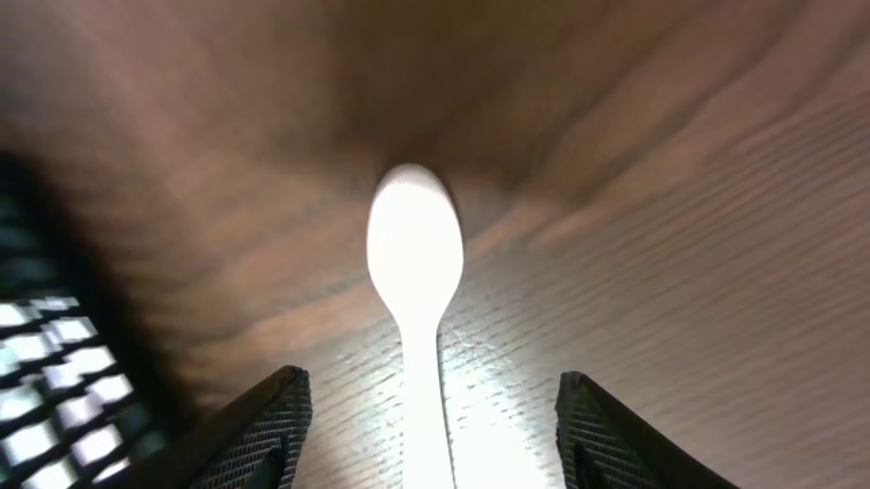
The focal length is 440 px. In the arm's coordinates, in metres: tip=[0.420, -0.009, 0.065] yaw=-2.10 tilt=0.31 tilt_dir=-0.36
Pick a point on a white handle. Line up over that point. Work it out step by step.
White handle: at (432, 455)
Where the gripper would land: (441, 314)
Offset right in the image ≈ -0.003 m
Offset up in the image ≈ -0.060 m
Image right, in the arm's axes = (cos(yaw), sin(yaw)) = (cos(-2.10), sin(-2.10)) = (-0.505, -0.863)
Image up, in the arm's axes = (-sin(yaw), cos(yaw)) = (0.863, -0.505)
Move = offset right · image right + offset up · image up = -0.003 · (-0.505, -0.863) + (-0.060) · (0.863, -0.505) = (-0.050, 0.033) m
Goal = tip + move = (0.420, -0.009) + (-0.050, 0.033) = (0.370, 0.024) m
Distance to move = √((-0.050)² + 0.033²) = 0.060 m
Lined up before the move (within 0.02 m)? 0.060 ≥ 0.02, so no
